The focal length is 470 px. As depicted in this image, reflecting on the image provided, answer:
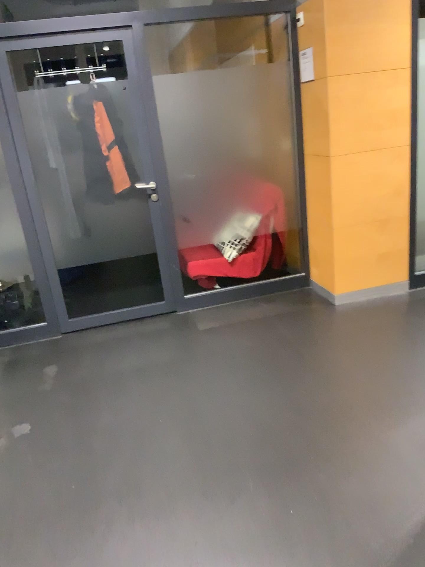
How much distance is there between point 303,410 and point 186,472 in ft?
2.21

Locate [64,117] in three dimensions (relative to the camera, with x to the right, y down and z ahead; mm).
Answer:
(-1008, -1093, 3236)

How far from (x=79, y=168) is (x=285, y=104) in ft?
5.19

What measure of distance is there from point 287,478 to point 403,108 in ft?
8.42

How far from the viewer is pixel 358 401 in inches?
92.7

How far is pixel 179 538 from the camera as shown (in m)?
1.70

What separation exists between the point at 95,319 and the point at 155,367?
93 centimetres

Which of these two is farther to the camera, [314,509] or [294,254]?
[294,254]

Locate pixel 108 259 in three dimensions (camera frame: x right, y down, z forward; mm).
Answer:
(-780, -137, 3582)

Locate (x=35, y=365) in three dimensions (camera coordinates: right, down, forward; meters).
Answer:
(-1.18, 0.59, 3.17)

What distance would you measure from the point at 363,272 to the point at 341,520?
2150 millimetres

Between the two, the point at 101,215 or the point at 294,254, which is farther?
the point at 294,254

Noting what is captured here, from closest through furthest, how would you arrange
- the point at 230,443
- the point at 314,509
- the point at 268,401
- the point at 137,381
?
the point at 314,509 → the point at 230,443 → the point at 268,401 → the point at 137,381

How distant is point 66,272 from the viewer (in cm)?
367

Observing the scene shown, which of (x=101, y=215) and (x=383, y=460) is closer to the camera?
(x=383, y=460)

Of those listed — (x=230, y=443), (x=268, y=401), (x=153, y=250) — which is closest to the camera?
(x=230, y=443)

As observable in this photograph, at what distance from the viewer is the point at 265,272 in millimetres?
4051

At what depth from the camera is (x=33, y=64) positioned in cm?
314

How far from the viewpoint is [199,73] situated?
3.37 m

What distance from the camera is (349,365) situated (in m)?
2.69

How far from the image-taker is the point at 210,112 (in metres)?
3.42

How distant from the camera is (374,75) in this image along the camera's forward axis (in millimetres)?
3104

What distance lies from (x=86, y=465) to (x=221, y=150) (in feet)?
7.69
